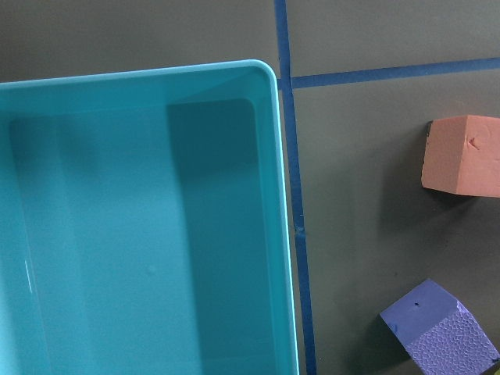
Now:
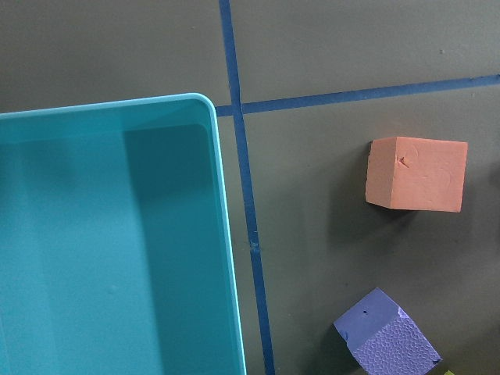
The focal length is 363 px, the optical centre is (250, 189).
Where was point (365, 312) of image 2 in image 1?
[416, 305]
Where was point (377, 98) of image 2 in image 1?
[440, 74]
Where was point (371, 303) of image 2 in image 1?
[423, 295]
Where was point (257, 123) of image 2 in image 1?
[307, 98]
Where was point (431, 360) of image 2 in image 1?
[490, 358]
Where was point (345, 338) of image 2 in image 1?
[394, 331]
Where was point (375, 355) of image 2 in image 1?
[430, 350]
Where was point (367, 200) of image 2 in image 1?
[424, 185]
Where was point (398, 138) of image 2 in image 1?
[468, 117]
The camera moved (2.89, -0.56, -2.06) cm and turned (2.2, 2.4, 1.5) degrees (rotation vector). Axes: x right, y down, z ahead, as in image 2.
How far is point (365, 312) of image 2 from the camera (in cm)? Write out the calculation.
In image 1: (416, 305)
Lens distortion: small
Corrected for the turn = (416, 305) rotated by (-2.2, -2.4, -1.5) degrees = (403, 314)
Shift in x = 403 − 365 = 38 px
Pixels from centre = 403 − 250 = 153 px
Depth = (focal length × move right − pixels from centre × move ahead) ÷ shift = (363 × 2.89 − 153 × (-2.06)) ÷ 38 = (1049.07 − (-315.18)) ÷ 38 = 1364.25 ÷ 38 = 35.9 cm
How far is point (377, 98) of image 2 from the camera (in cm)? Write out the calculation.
In image 1: (440, 74)
Lens distortion: small
Corrected for the turn = (440, 74) rotated by (-2.2, -2.4, -1.5) degrees = (416, 87)
Shift in x = 416 − 377 = 39 px
Pixels from centre = 416 − 250 = 166 px
Depth = (focal length × move right − pixels from centre × move ahead) ÷ shift = (363 × 2.89 − 166 × (-2.06)) ÷ 39 = (1049.07 − (-341.96)) ÷ 39 = 1391.03 ÷ 39 = 35.7 cm
